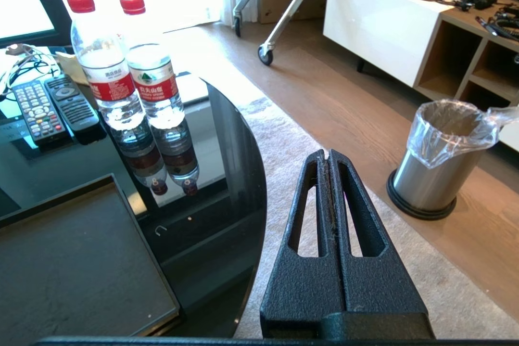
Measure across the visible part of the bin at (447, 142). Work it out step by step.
Real size: about 37.2 cm
Endpoints: (399, 207), (475, 106)
Size in pixels = sqrt((475 - 399)^2 + (207 - 106)^2) = 126 px
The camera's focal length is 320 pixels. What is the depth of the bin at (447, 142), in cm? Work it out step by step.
Distance from the camera = focal length * real size / size in pixels = 320 * 37.2 / 126 = 94.5 cm
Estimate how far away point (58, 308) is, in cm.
34.1
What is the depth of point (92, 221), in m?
0.413
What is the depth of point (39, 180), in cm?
46.0
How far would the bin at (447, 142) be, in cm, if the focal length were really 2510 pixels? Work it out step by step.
Distance from the camera = focal length * real size / size in pixels = 2510 * 37.2 / 126 = 741.0 cm
